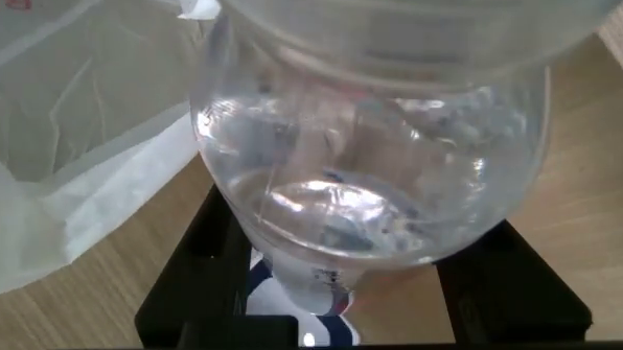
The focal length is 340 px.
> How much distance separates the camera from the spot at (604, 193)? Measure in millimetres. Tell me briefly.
319 millimetres from the camera.
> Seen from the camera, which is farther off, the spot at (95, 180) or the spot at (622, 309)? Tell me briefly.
The spot at (622, 309) is further.
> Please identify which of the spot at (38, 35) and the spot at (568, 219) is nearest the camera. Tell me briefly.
Looks like the spot at (38, 35).
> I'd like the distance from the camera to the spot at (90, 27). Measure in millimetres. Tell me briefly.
Around 288 millimetres.
